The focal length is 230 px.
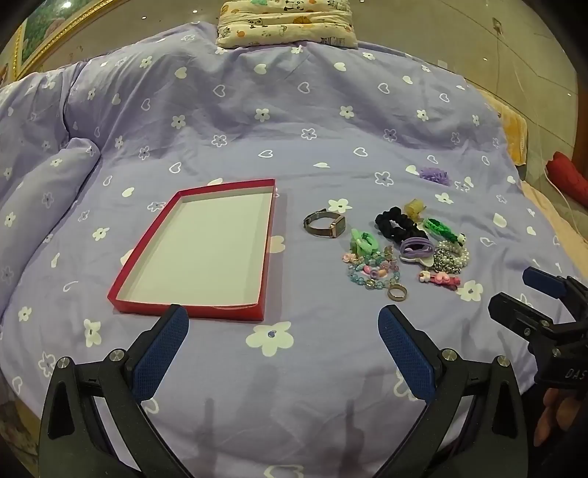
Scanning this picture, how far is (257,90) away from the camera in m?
0.544

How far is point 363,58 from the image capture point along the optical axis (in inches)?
20.42

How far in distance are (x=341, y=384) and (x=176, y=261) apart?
0.903 feet

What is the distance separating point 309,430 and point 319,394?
3.3cm

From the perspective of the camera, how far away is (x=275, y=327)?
0.204 meters

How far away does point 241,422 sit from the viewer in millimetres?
134

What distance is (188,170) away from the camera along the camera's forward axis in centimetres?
52.1

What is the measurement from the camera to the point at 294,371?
16.8cm

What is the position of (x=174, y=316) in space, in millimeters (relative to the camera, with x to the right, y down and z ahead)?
(-50, 34, 91)

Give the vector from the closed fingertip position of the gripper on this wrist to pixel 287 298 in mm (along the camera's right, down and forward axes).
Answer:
(5, 28, 116)

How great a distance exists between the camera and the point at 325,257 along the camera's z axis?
29.6cm

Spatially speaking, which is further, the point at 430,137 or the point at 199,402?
the point at 430,137

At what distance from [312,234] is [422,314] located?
19.1 cm

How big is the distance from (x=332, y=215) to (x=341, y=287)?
0.147 meters

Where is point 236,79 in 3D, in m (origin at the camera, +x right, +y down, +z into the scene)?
(-0.134, -0.464, 0.517)

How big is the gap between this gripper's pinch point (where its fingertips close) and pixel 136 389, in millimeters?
94

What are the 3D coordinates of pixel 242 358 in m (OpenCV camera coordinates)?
(-0.037, 0.103, 0.179)

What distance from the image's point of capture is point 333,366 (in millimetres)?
170

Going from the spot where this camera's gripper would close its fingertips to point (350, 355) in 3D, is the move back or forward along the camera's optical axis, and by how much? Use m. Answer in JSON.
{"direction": "forward", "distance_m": 0.048}

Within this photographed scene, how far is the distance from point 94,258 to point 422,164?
802 millimetres

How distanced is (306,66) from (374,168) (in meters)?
0.384

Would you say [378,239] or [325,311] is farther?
[378,239]

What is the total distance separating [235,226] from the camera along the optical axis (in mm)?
369

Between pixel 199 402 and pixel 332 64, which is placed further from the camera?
pixel 332 64

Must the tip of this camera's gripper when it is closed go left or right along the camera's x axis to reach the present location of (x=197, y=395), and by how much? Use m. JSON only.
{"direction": "left", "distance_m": 0.073}

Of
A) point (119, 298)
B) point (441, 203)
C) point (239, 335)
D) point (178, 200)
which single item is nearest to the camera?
point (239, 335)

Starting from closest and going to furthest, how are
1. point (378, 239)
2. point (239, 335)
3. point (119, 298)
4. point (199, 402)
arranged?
point (199, 402) < point (239, 335) < point (119, 298) < point (378, 239)
